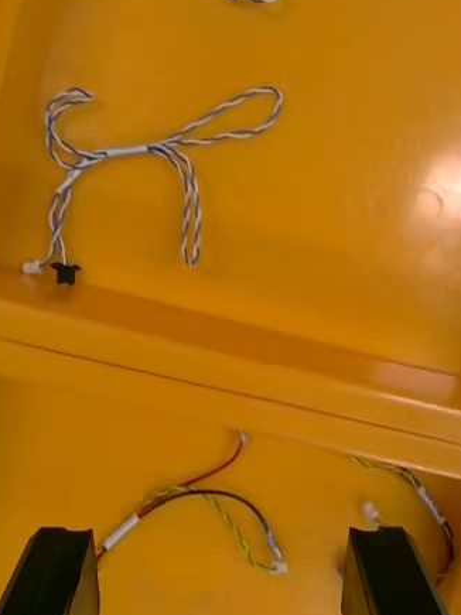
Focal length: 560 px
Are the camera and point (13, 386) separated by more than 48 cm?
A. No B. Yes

A.

